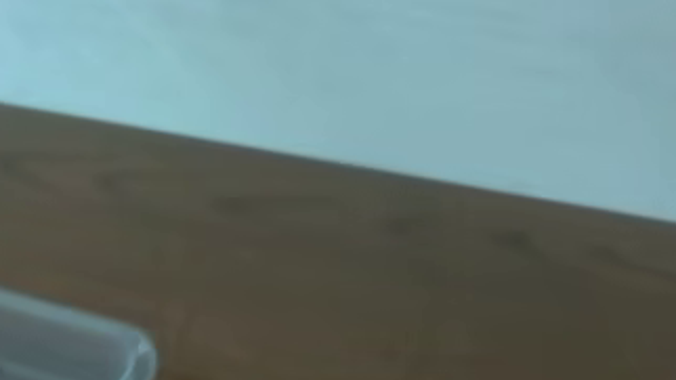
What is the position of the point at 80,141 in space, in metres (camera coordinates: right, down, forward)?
(-0.229, -0.043, 0.603)

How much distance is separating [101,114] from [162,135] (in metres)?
0.07

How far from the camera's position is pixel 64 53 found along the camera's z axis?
2.048ft

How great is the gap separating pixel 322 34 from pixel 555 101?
8.05 inches

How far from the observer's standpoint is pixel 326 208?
55.1 centimetres

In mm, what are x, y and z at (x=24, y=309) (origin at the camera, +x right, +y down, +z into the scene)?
(-122, 46, 264)

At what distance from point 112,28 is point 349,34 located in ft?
0.71

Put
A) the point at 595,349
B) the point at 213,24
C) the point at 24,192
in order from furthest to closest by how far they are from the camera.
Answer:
the point at 213,24, the point at 24,192, the point at 595,349

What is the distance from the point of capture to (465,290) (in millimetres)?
477

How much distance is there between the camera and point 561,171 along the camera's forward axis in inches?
23.53

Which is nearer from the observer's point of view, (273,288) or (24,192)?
(273,288)

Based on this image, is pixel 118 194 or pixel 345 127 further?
pixel 345 127

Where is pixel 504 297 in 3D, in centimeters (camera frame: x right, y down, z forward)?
(11.5, 7.4, 47.5)

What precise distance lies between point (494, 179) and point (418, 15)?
0.16m

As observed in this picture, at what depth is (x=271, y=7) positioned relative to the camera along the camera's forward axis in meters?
0.57

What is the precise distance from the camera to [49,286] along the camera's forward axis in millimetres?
424

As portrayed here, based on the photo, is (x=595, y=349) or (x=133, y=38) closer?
(x=595, y=349)

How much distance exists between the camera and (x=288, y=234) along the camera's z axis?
51.2cm

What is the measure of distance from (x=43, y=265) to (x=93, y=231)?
0.161ft

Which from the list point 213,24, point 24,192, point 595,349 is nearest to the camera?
point 595,349

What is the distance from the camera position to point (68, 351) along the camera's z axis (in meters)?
0.27

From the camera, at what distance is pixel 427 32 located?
0.56 m

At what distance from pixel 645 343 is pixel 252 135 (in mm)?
367
